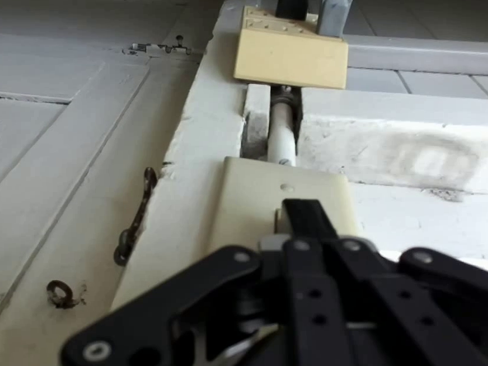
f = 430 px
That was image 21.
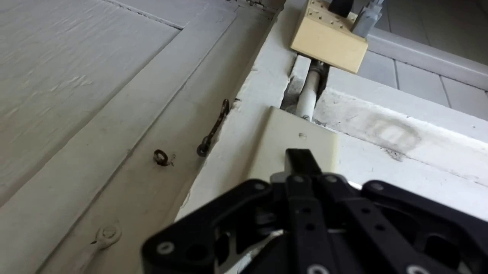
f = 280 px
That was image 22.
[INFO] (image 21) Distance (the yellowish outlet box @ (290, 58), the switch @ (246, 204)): 16.6 cm
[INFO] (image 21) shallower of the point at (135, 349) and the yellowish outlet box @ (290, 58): the point at (135, 349)
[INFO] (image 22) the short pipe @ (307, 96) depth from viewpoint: 30.5 cm
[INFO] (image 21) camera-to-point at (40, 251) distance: 26.0 cm
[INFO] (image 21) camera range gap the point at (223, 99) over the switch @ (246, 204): 10.9 cm
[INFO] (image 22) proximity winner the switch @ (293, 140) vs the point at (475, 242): the point at (475, 242)
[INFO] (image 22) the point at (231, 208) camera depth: 10.4 cm
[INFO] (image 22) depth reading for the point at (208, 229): 9.3 cm
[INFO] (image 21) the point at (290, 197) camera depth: 21.4 cm
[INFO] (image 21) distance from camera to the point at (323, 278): 10.5 cm
